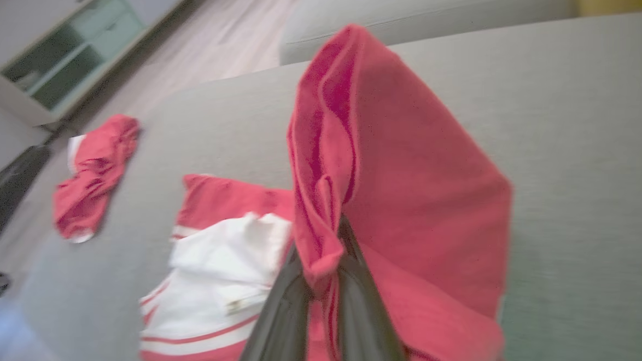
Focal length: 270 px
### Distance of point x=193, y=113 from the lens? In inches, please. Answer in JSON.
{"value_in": 18.2}

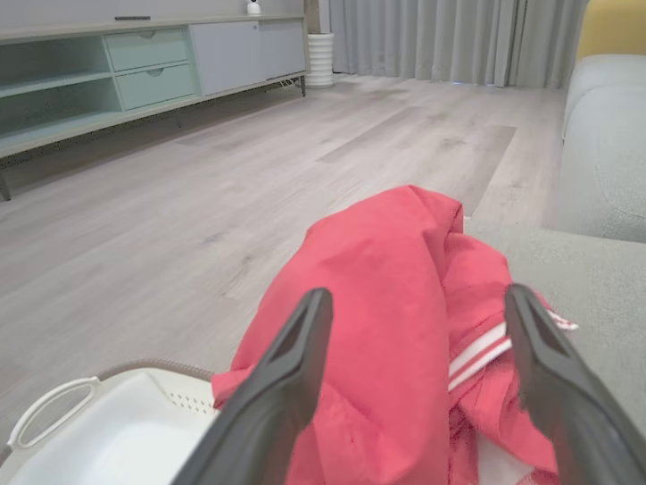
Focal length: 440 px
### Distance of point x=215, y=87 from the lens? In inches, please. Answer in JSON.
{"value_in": 94.7}

